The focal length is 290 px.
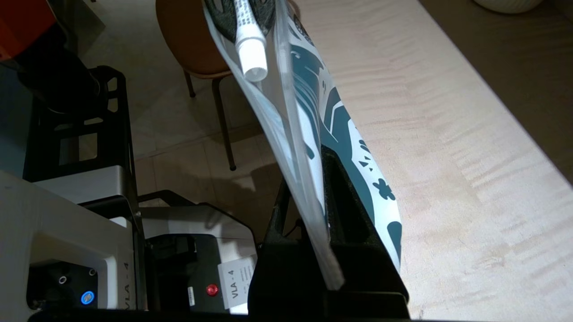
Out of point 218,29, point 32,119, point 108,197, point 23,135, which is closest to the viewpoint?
point 218,29

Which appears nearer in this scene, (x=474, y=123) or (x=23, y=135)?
(x=474, y=123)

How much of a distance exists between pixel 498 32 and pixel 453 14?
54 millimetres

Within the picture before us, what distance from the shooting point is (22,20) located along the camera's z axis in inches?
14.32

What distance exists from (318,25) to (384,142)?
0.549 ft

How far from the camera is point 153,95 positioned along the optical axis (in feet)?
4.325

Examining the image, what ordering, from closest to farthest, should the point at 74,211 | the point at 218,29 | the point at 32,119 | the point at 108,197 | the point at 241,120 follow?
the point at 218,29
the point at 74,211
the point at 108,197
the point at 32,119
the point at 241,120

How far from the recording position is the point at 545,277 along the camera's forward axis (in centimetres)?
20.9

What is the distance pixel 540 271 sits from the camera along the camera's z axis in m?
0.211

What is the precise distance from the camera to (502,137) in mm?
264

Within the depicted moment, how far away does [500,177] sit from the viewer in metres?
0.246

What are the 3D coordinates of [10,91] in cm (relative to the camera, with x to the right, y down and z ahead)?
(-86.1, -21.1, 88.1)

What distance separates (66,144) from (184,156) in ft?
2.251

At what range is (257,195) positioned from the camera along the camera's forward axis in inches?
42.59

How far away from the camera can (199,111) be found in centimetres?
126.5

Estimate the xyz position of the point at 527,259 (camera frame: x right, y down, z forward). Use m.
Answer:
(0.181, 0.076, 0.215)

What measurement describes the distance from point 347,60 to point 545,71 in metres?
0.208

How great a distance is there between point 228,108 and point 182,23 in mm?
503

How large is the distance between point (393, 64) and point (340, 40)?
6.5 centimetres

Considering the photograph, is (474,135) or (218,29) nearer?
(218,29)

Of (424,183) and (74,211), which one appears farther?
(74,211)

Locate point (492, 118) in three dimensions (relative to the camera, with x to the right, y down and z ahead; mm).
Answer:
(195, -39, 273)

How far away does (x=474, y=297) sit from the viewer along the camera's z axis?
204 mm
